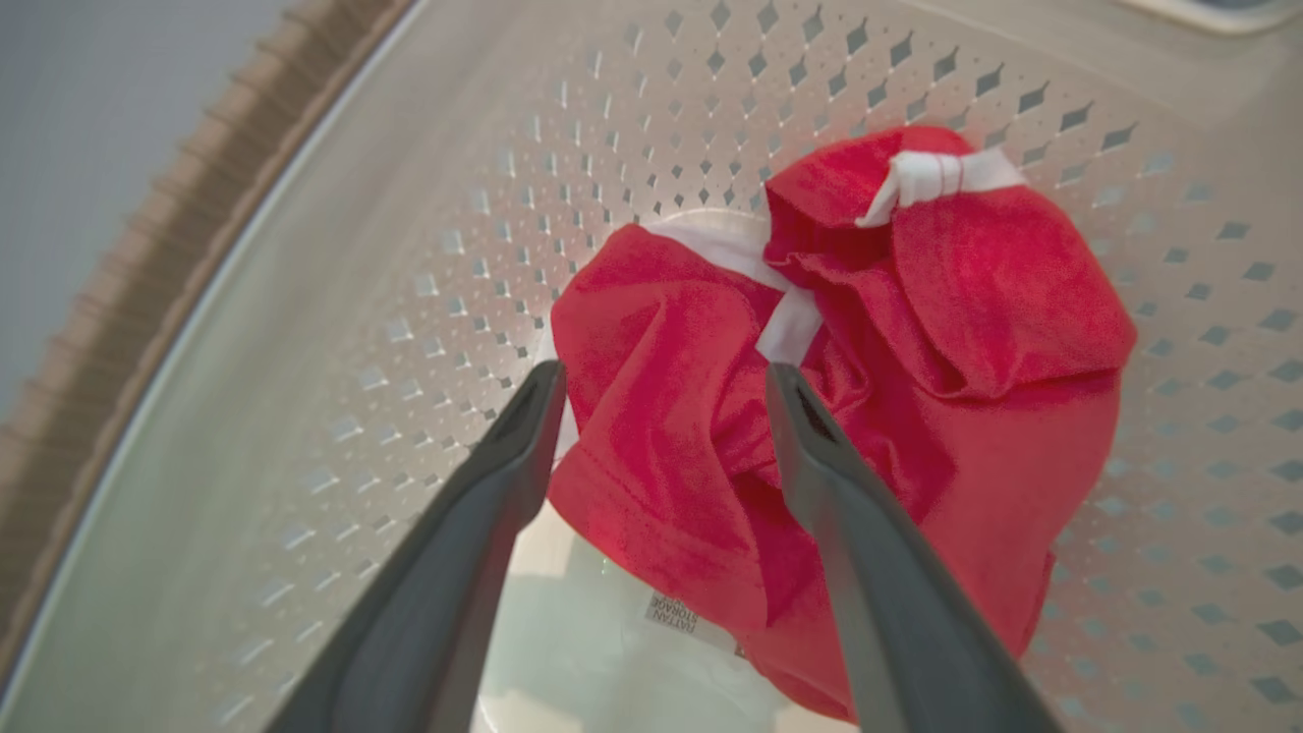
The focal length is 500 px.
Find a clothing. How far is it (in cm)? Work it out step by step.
Position in the image: (916, 337)
Opposite edges: (689, 607), (1017, 181)
Span in the image = sqrt((1017 - 689)^2 + (607 - 181)^2) = 538 px
Real span ≈ 16.7 cm
Depth = focal length * real span / span in the image = 500 * 16.7 / 538 = 15.5 cm
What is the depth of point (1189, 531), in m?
0.136
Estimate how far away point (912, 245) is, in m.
0.156
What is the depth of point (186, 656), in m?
0.193
